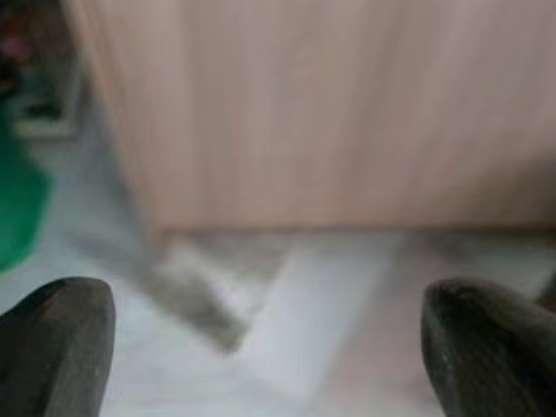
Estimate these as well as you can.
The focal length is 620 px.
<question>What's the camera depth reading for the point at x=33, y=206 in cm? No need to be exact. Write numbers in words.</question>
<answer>eighty-two centimetres</answer>
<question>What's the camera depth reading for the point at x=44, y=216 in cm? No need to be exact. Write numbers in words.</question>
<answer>eighty-two centimetres</answer>
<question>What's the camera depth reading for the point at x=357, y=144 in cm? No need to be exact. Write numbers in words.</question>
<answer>fifty-eight centimetres</answer>
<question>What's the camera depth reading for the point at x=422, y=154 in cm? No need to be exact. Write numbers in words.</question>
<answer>sixty centimetres</answer>
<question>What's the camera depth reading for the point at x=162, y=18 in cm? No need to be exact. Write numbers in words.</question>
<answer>forty-five centimetres</answer>
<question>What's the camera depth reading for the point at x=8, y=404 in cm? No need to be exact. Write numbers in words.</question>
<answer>six centimetres</answer>
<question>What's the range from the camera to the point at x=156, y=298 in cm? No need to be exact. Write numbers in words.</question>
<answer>seventy-four centimetres</answer>
